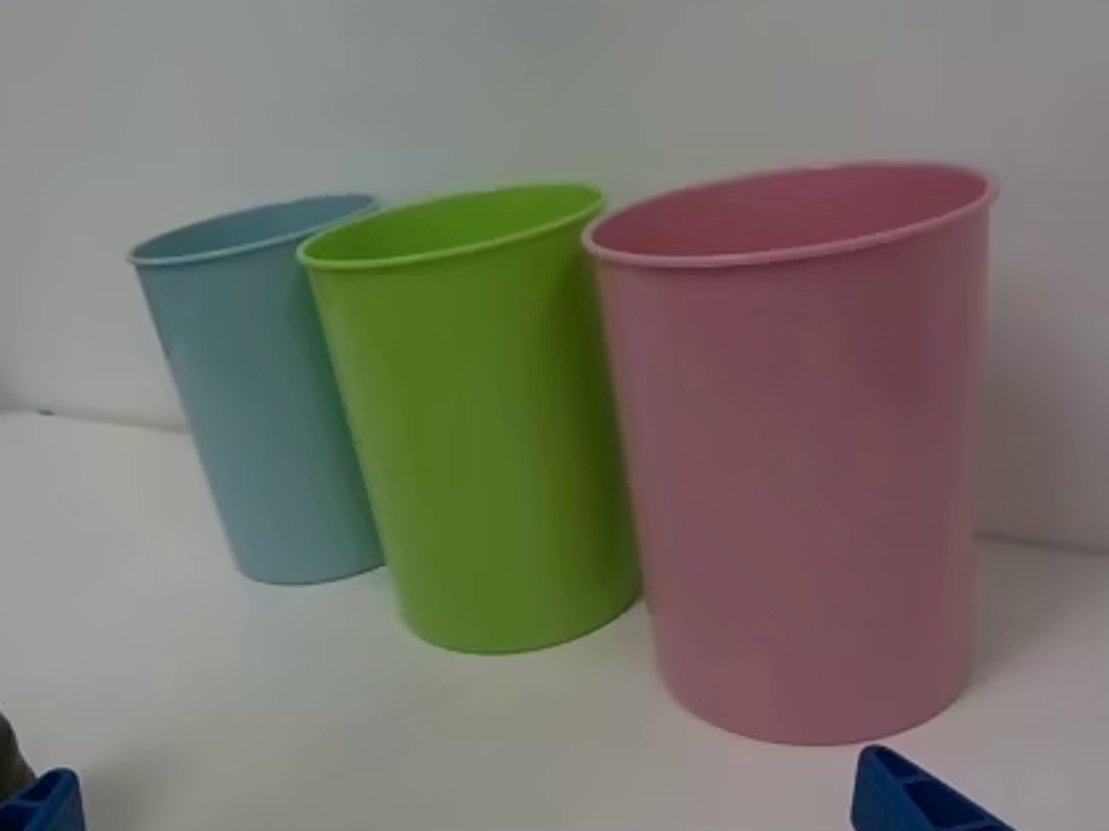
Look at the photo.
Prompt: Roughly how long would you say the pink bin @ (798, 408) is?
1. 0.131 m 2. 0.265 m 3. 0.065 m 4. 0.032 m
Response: 2

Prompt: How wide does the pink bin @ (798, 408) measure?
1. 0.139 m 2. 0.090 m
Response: 1

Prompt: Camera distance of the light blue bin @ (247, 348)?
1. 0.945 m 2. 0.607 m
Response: 2

